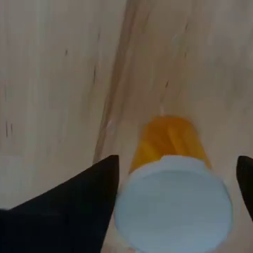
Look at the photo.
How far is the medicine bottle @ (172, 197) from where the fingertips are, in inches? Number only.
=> 1.2
